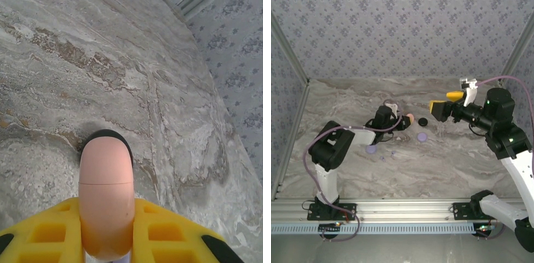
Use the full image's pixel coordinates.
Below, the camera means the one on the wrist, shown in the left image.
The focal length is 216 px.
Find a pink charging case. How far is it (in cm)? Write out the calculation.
Pixel: (106, 202)
Opposite edges: (78, 195), (134, 195)
Apparent span = 134 - 78 = 56 px
Physical span ~ 1.9 cm
Distance = focal length * physical span / apparent span = 216 * 1.9 / 56 = 7.3 cm
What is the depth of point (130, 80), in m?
0.273
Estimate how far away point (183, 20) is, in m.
0.542
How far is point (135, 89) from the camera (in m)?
0.273
